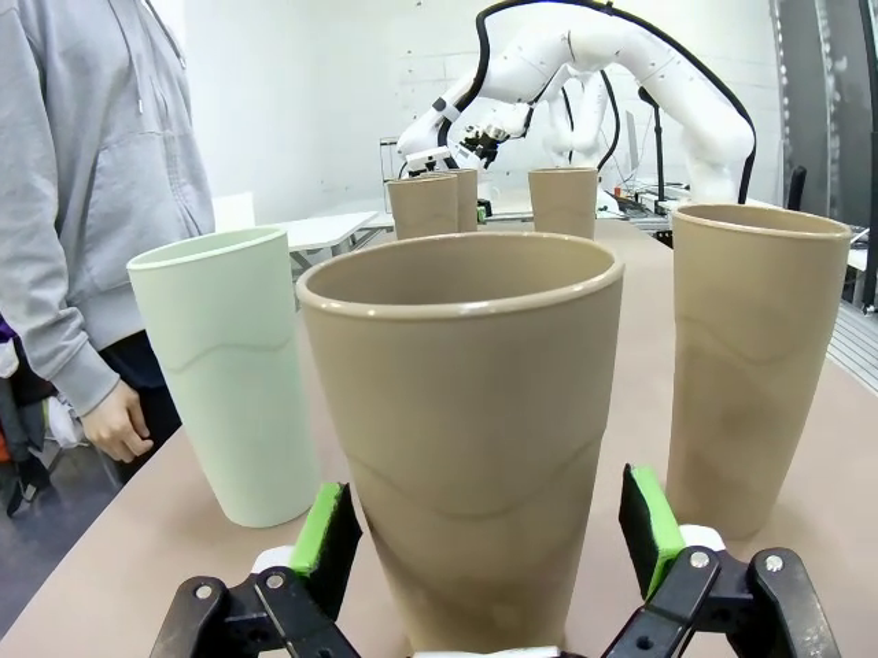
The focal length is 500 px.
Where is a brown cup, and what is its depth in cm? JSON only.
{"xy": [464, 348], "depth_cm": 9.4}
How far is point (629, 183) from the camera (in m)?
2.736
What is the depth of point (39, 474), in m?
1.676
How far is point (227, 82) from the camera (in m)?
2.034
